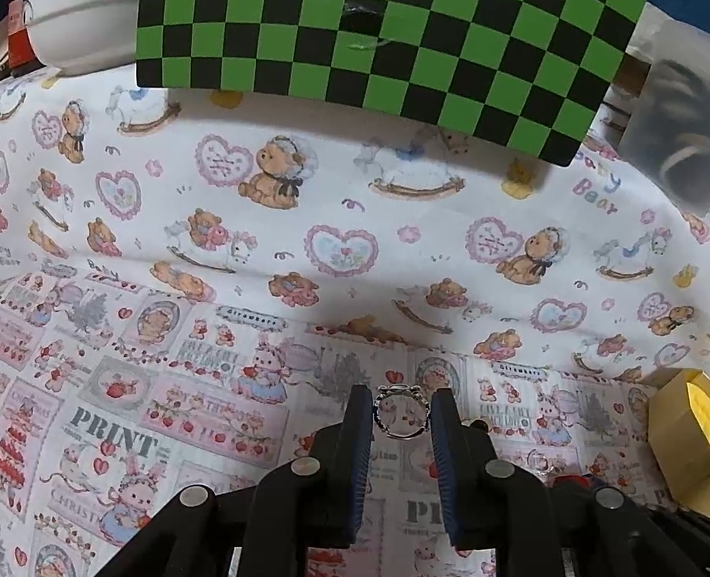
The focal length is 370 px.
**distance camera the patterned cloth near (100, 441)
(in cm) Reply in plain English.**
Depth: 13.6 cm.

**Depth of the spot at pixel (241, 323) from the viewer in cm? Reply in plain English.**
It's 21.1 cm away.

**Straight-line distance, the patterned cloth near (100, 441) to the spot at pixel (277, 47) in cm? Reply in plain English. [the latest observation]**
Straight line: 18.4 cm.

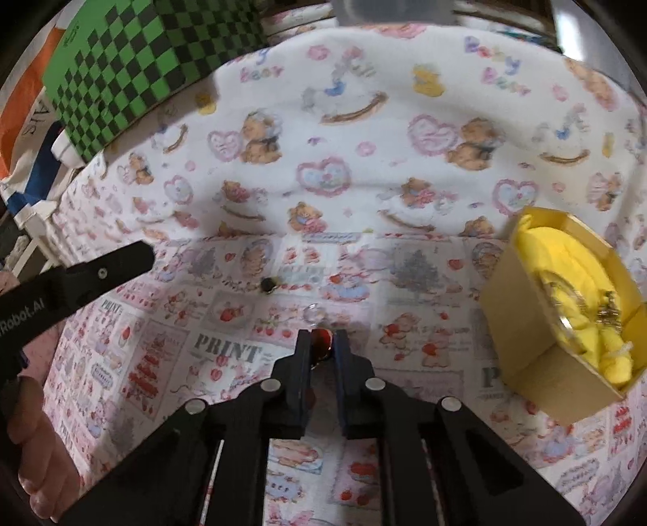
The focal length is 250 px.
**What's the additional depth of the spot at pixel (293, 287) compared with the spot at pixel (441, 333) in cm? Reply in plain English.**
The spot at pixel (293, 287) sits 4.3 cm further back.

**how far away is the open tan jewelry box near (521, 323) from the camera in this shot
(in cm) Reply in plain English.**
7.6 cm, roughly.

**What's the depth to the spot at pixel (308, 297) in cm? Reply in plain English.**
It's about 15.5 cm away.

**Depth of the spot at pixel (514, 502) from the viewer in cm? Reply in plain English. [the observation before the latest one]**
6.0 cm from the camera.

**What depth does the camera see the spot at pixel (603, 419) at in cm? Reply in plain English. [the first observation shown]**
The depth is 19.9 cm.

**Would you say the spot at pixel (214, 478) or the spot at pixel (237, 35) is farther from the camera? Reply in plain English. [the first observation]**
The spot at pixel (214, 478) is further.

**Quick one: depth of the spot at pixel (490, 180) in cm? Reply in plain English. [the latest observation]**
12.0 cm, roughly.

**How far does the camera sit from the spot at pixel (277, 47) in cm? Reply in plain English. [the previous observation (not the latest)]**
Roughly 10.1 cm.

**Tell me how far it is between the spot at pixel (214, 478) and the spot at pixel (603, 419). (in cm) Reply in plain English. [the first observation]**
About 24.3 cm apart.

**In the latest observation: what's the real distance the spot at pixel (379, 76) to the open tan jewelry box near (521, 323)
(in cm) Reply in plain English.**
It comes to 13.2 cm.

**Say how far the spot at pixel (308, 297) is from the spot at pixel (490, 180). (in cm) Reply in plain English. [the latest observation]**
About 13.9 cm.

